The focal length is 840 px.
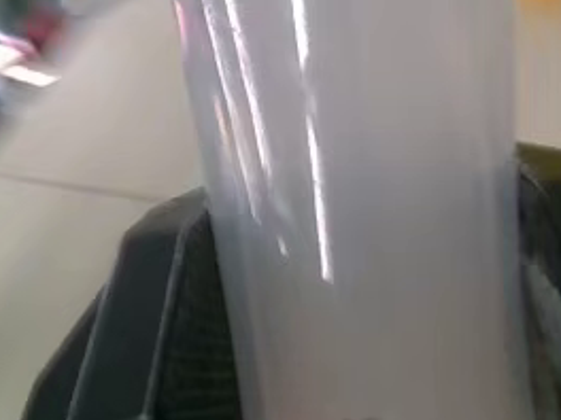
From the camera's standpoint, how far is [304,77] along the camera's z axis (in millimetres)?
76

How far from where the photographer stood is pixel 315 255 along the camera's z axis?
0.258 feet

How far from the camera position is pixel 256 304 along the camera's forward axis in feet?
0.270

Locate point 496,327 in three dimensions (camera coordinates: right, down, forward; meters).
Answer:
(0.020, 0.011, 0.080)

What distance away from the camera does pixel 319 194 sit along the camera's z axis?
77 mm

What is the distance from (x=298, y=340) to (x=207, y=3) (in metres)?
0.033

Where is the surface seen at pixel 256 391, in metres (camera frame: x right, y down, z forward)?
(-0.002, 0.018, 0.085)

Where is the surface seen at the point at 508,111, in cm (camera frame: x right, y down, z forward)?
(2.2, -0.9, 7.9)

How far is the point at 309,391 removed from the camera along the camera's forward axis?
8.2 cm

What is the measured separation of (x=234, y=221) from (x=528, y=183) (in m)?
0.028

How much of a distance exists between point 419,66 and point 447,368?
0.028m

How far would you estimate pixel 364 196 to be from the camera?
0.077m

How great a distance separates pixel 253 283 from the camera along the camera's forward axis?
0.082 m

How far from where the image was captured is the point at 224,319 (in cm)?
8.4

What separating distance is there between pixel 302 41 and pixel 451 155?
0.056 ft

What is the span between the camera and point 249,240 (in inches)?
3.18
